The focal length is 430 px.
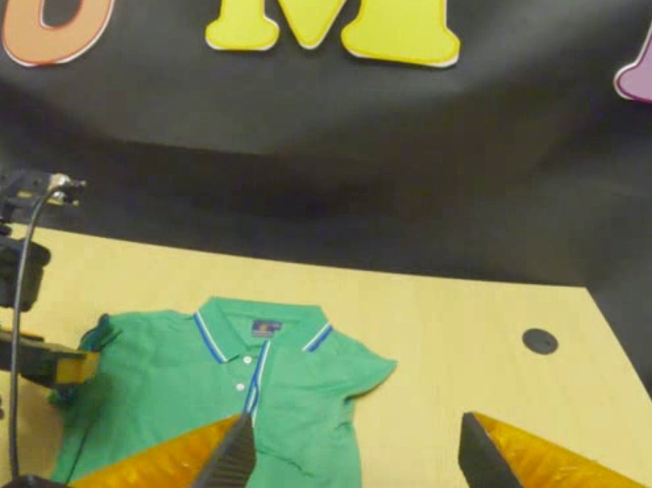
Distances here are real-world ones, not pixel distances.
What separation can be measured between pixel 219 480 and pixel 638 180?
662 mm

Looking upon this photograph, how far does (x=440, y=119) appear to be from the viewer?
20.49 inches

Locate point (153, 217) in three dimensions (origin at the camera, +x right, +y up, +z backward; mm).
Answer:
(-310, 52, -714)

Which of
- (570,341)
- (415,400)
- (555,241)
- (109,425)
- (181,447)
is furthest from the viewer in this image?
(555,241)

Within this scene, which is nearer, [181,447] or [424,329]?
[181,447]

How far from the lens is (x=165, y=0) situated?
1.568 feet

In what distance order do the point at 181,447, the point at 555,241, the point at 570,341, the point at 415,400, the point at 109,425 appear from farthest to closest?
the point at 555,241 > the point at 570,341 > the point at 415,400 > the point at 109,425 > the point at 181,447

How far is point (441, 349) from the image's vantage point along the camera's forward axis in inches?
19.90

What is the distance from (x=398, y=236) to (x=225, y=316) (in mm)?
296

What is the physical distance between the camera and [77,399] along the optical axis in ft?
1.223

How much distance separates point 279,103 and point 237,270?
0.285 metres

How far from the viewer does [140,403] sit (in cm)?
38.0

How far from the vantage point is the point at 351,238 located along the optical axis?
0.669 meters

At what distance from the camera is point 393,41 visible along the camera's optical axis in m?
0.466

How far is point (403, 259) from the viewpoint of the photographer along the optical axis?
2.218 feet

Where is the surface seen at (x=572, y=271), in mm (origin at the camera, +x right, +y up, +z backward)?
(414, -55, -627)

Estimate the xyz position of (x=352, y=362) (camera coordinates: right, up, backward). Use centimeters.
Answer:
(2.9, -15.6, -47.4)

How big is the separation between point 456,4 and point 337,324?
483 mm

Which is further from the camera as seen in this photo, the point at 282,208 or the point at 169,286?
the point at 282,208

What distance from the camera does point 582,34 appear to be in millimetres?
392

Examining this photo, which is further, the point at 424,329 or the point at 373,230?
the point at 373,230

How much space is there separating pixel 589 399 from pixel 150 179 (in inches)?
29.37

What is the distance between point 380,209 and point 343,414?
0.347m
